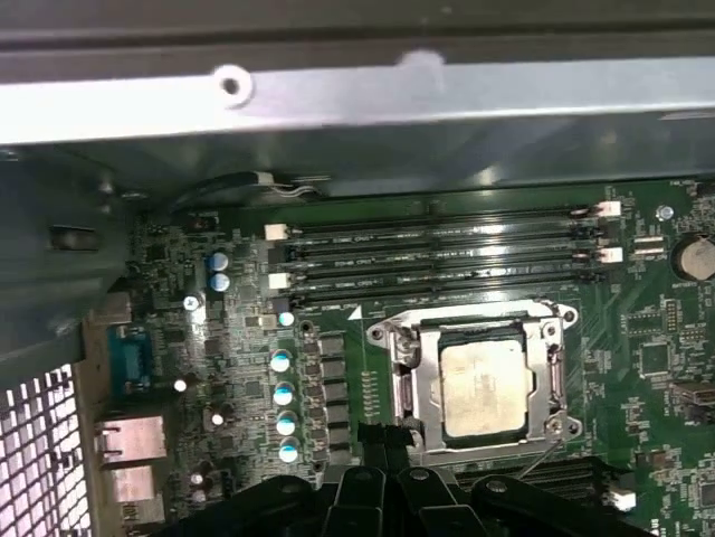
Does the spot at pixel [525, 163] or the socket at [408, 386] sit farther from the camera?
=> socket at [408, 386]
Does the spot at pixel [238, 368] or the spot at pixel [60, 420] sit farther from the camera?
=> spot at pixel [238, 368]
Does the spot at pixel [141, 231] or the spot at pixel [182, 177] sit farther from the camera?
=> spot at pixel [141, 231]
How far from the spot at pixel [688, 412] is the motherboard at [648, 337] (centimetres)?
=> 4.6
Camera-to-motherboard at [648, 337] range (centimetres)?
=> 22.2
